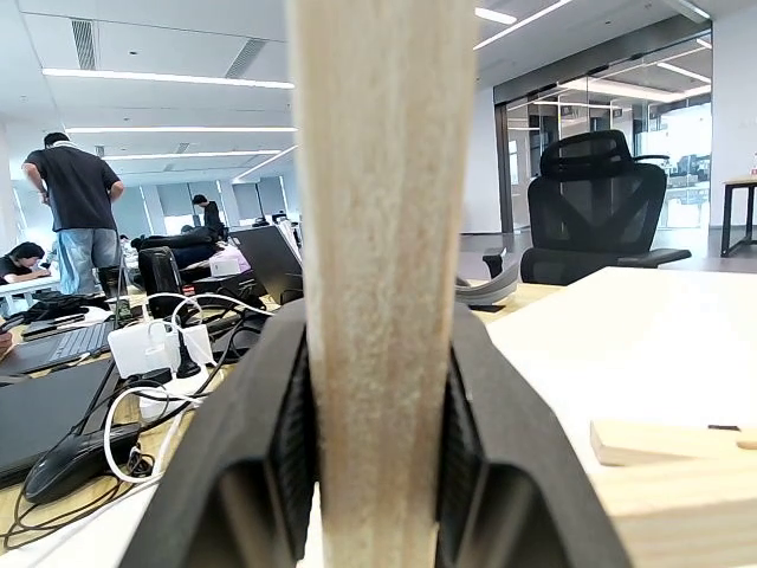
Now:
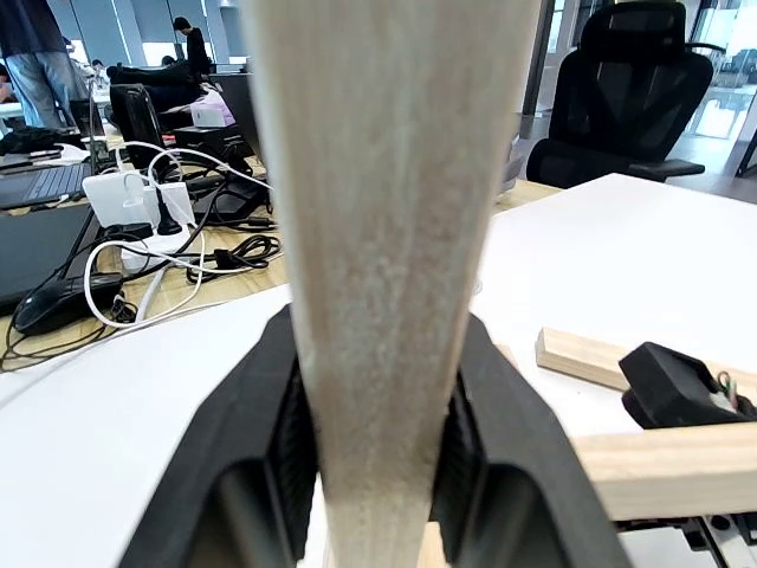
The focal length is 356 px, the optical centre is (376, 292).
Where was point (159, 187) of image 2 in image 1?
[181, 331]
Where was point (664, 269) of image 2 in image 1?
[692, 348]
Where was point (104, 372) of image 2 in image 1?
[116, 538]
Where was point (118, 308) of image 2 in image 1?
[135, 461]
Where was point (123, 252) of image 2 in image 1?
[142, 400]
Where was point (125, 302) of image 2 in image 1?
[142, 454]
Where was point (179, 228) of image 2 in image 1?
[197, 370]
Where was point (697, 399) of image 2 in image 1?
out of view
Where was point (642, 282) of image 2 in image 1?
[676, 364]
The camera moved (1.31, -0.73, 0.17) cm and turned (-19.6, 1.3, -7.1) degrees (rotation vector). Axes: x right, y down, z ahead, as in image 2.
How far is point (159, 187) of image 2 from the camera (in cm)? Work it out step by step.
Same point in image 1: (181, 331)
Lens distortion: small
Corrected for the turn = (181, 331) rotated by (19.6, -1.3, 7.1) degrees = (168, 181)
Disparity in x = 168 − 159 = 9 px, too small to triangulate
Depth by eye ≈ 53.1 cm
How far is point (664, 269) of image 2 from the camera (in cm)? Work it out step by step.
Same point in image 1: (692, 348)
Lens distortion: small
Corrected for the turn = (692, 348) rotated by (19.6, -1.3, 7.1) degrees = (672, 263)
Disparity in x = 672 − 664 = 8 px, too small to triangulate
Depth by eye ≈ 43.6 cm
